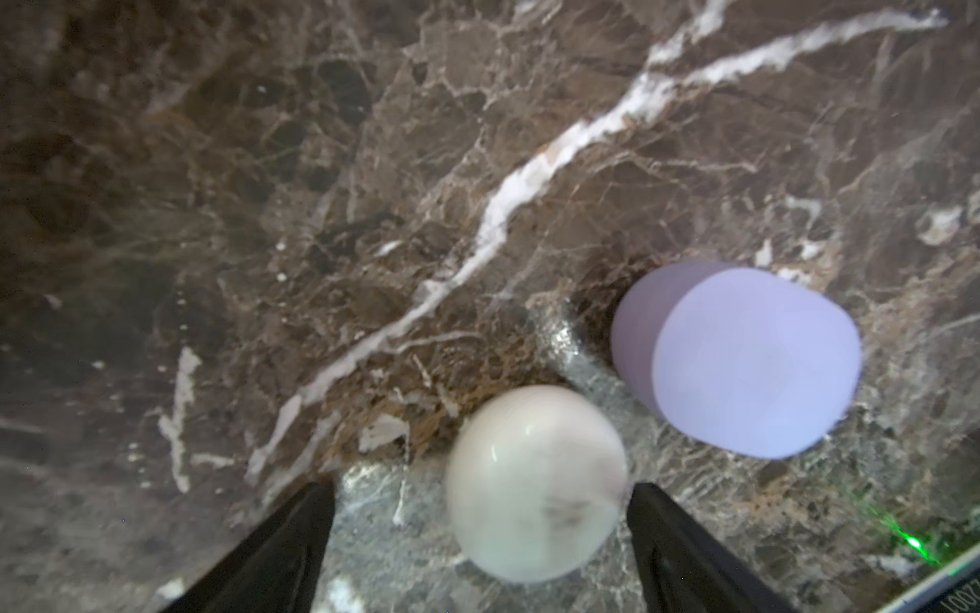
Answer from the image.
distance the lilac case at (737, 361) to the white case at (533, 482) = 2.2 in.
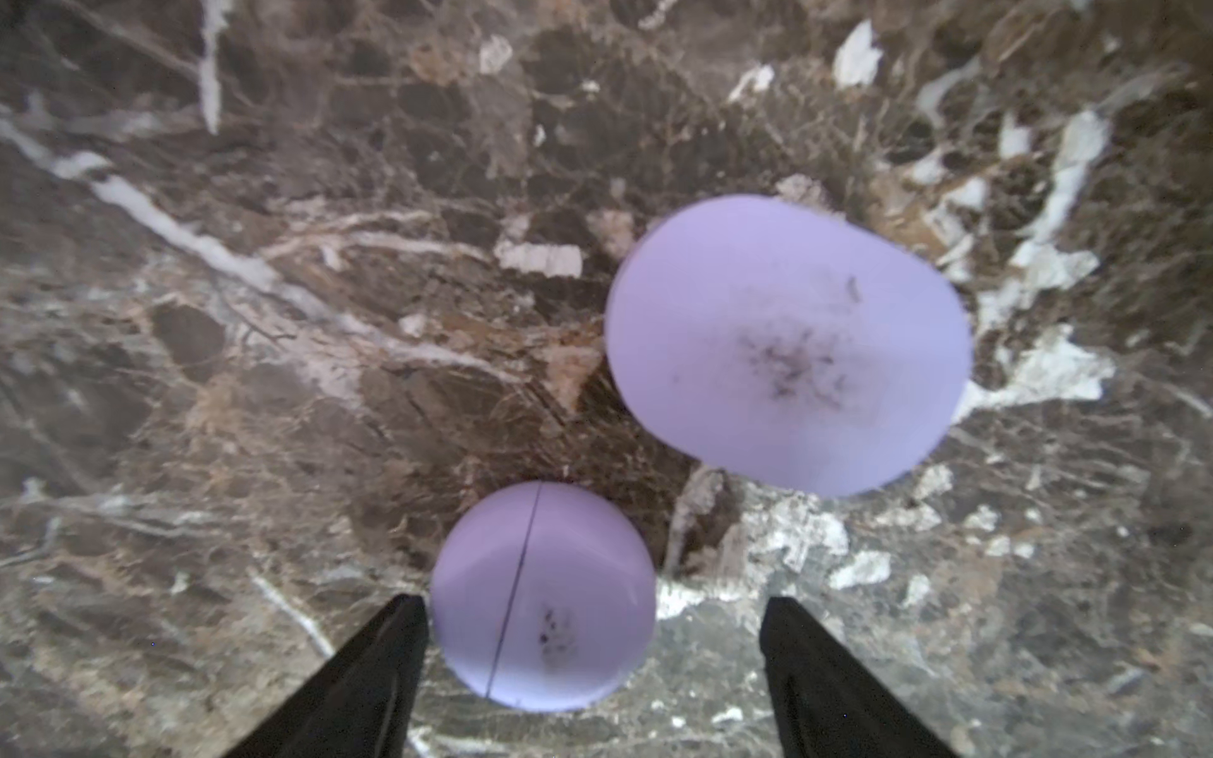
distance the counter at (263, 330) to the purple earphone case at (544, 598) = 3.2 in.
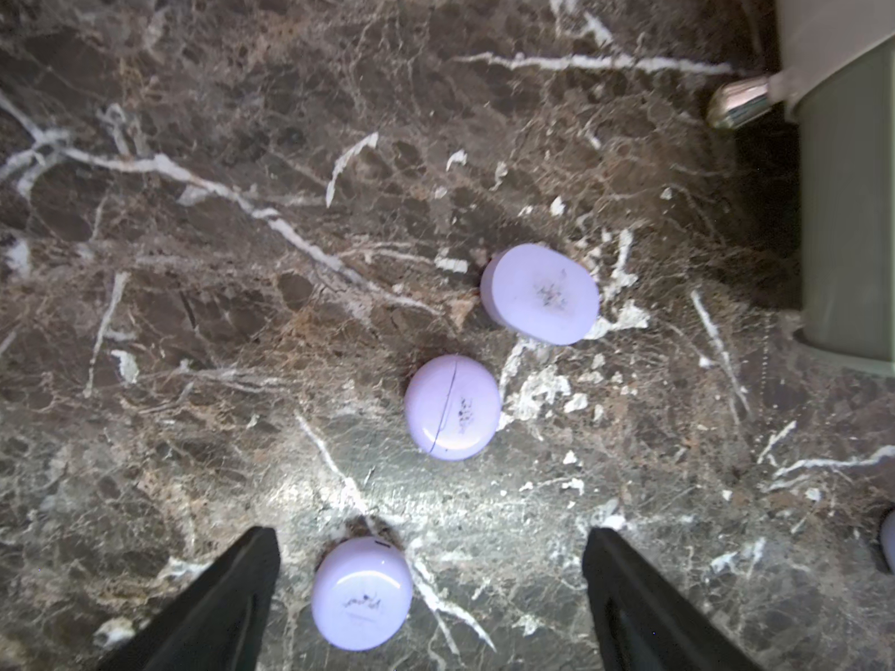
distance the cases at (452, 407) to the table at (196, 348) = 4.9 in.
